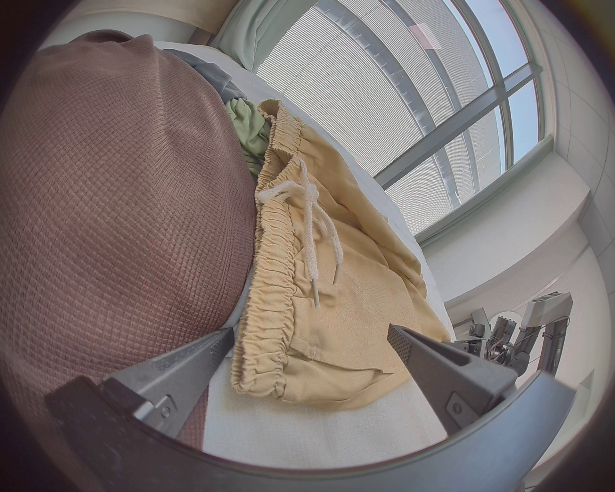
distance camera pixel (301, 172)
Answer in a sentence.
Answer:
Pixel (301, 172) sits about 14.1 cm away.
distance camera pixel (191, 219)
Answer in a sentence.
Answer:
Pixel (191, 219) sits about 6.5 cm away.
distance camera pixel (255, 130)
Answer in a sentence.
Answer:
Pixel (255, 130) sits about 15.2 cm away.
distance camera pixel (226, 284)
Answer in a sentence.
Answer:
Pixel (226, 284) sits about 7.4 cm away.
distance camera pixel (339, 193)
Answer in a sentence.
Answer:
Pixel (339, 193) sits about 18.7 cm away.
